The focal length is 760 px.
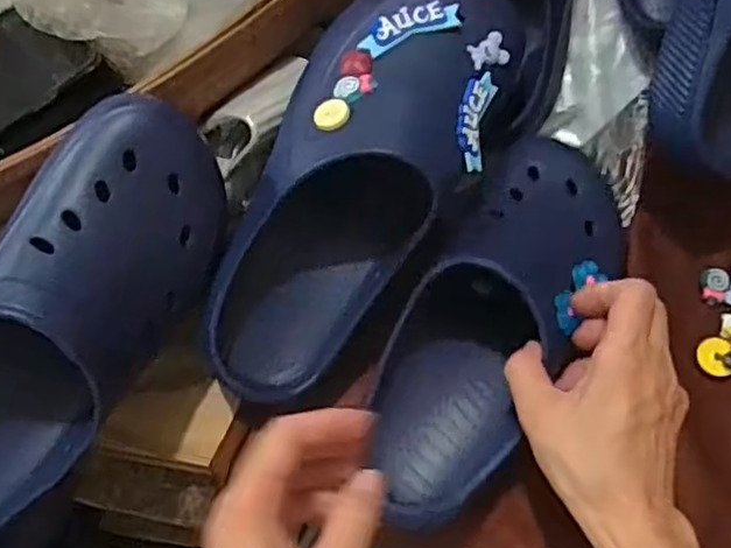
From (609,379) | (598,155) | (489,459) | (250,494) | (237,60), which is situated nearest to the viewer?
(250,494)

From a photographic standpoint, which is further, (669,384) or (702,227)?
(702,227)

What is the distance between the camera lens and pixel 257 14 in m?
0.480

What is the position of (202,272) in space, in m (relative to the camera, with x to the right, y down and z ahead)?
(-0.096, -0.001, 0.447)

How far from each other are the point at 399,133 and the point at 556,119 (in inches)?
6.63

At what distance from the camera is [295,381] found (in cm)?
45.7

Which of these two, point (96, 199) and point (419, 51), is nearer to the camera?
point (96, 199)

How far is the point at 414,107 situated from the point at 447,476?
211mm

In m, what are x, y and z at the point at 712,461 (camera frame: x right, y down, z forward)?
(0.211, 0.114, 0.467)

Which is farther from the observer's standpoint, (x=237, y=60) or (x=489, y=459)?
(x=237, y=60)

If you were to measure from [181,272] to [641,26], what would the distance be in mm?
359

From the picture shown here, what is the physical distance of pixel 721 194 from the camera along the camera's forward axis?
53.5cm

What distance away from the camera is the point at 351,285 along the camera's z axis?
18.62 inches

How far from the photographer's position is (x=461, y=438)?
438 millimetres

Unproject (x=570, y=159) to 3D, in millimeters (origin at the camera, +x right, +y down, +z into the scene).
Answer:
(134, -75, 497)

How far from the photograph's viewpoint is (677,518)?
36.5cm

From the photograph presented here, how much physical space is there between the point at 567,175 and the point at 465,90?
92 millimetres

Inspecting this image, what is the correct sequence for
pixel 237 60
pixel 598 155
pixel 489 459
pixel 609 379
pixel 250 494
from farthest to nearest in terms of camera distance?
pixel 598 155, pixel 237 60, pixel 489 459, pixel 609 379, pixel 250 494

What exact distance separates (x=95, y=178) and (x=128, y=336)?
0.282 feet

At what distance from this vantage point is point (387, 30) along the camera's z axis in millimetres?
452

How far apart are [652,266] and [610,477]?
207 millimetres

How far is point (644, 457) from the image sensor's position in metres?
0.364

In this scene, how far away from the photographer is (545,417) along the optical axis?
0.384 meters
